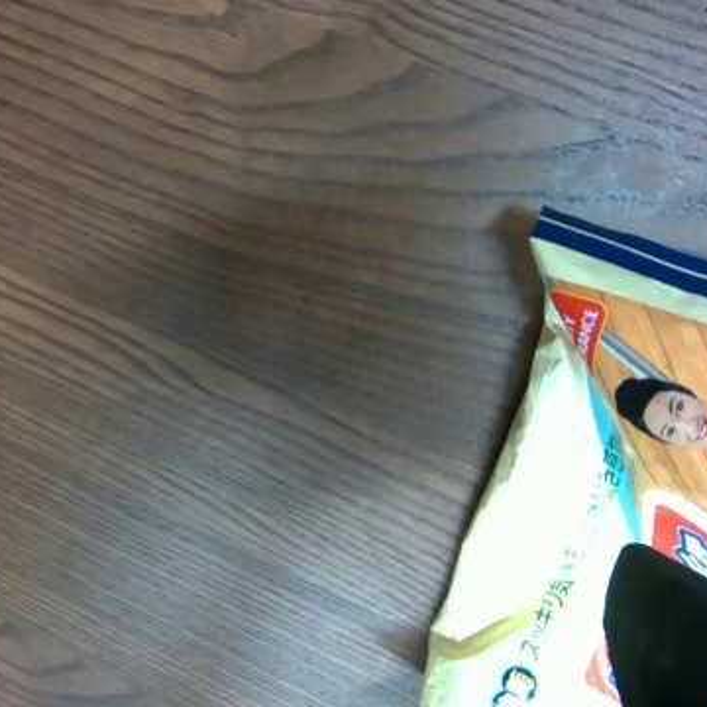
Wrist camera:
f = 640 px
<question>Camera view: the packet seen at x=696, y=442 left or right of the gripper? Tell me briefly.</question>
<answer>Pretty sure it's right.</answer>
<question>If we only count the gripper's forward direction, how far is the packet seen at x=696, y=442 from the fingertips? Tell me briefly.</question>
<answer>4.1 in ahead.</answer>
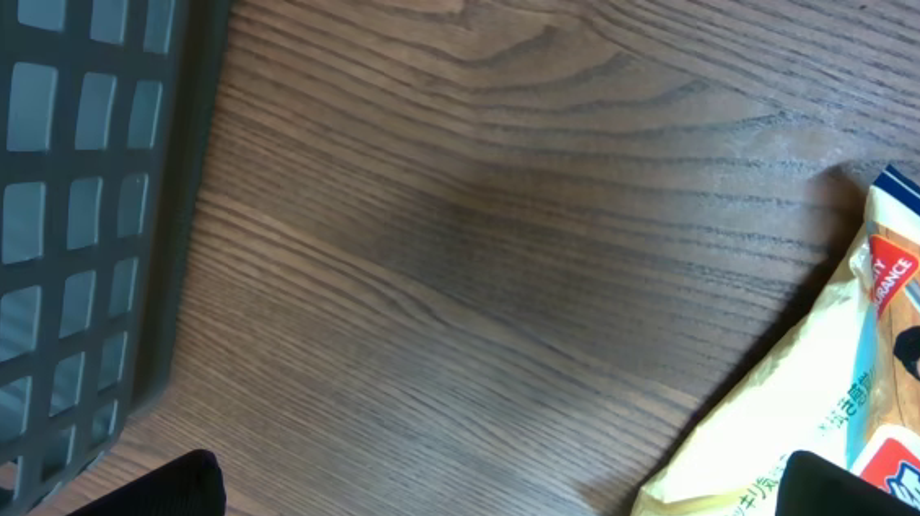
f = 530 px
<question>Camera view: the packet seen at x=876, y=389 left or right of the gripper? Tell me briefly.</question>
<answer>Pretty sure it's right.</answer>
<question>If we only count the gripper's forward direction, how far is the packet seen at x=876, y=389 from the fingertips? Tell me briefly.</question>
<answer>3.6 in ahead.</answer>
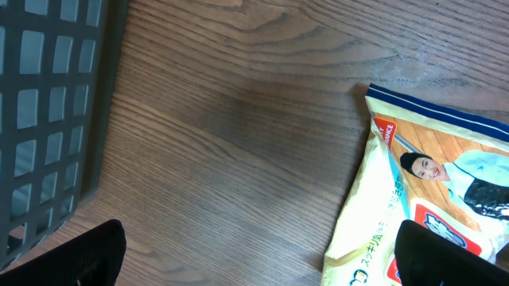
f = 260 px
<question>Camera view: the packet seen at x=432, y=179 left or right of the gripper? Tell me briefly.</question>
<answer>Pretty sure it's right.</answer>
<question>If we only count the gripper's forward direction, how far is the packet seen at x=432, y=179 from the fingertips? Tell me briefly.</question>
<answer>4.1 in ahead.</answer>
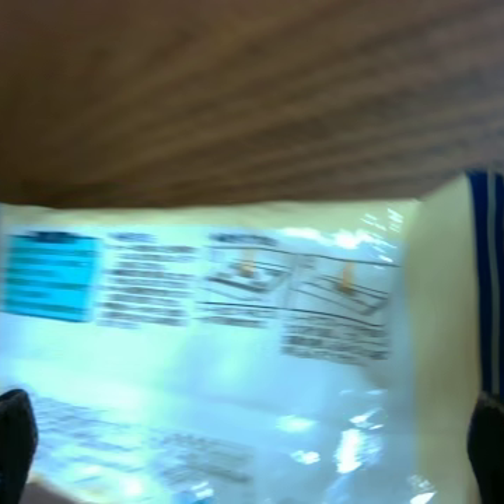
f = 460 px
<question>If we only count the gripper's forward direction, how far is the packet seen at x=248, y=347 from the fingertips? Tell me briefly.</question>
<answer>2.0 in ahead.</answer>
